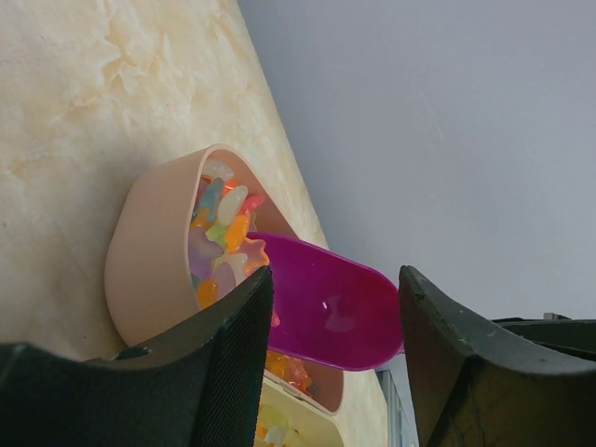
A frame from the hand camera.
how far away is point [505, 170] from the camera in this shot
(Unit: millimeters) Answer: Approx. 482 millimeters.
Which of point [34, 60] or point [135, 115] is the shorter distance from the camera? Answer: Point [34, 60].
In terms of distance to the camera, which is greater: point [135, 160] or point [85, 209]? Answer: Point [135, 160].
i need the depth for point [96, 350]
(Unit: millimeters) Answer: Approx. 155 millimeters.
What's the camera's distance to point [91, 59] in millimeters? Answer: Approx. 190 millimeters.
